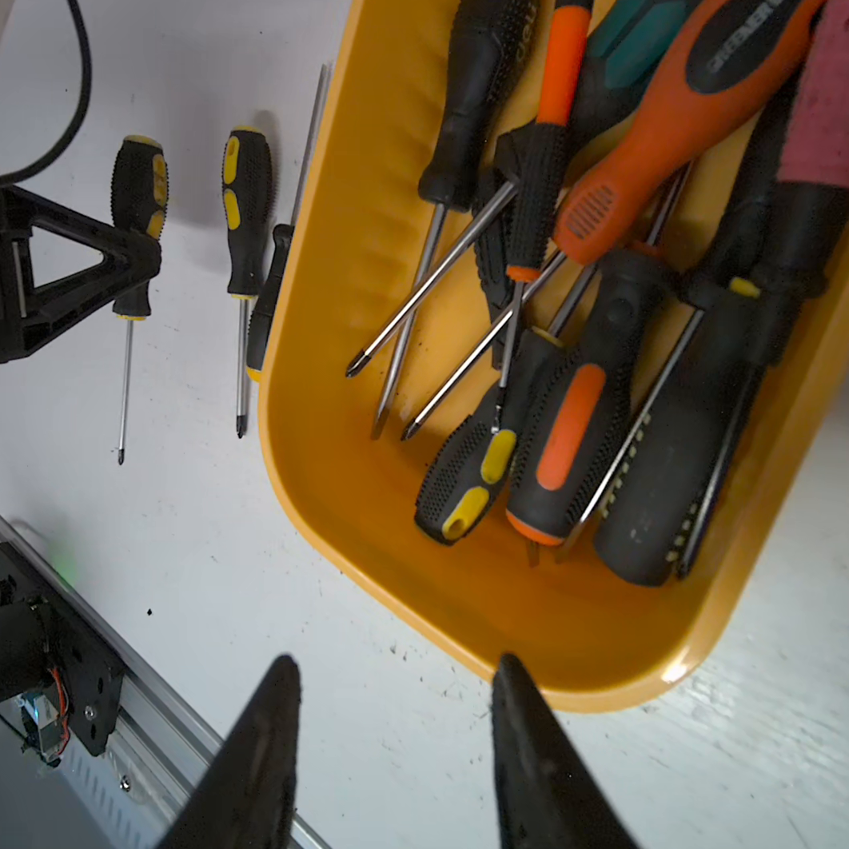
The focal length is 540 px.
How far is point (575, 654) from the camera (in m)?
0.156
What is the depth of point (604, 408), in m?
0.174
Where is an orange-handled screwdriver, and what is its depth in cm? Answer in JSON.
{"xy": [745, 37], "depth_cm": 14.3}
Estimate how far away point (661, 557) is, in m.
0.166
